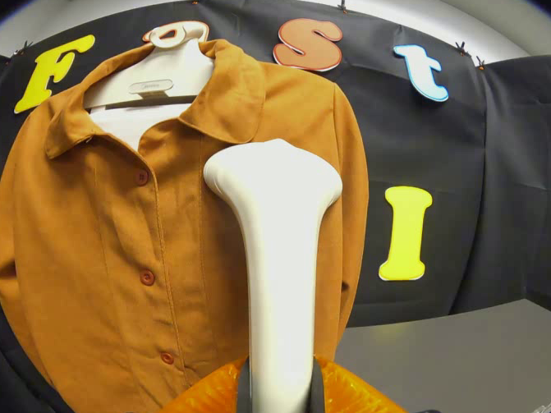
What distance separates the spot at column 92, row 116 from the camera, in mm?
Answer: around 209 mm
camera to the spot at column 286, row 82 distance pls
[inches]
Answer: around 9.5 in
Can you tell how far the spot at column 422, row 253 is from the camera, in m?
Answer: around 0.716 m
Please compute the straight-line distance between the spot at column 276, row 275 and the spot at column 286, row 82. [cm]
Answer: around 21.6 cm
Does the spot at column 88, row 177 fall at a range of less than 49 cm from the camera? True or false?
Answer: true
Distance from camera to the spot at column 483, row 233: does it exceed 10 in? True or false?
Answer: true
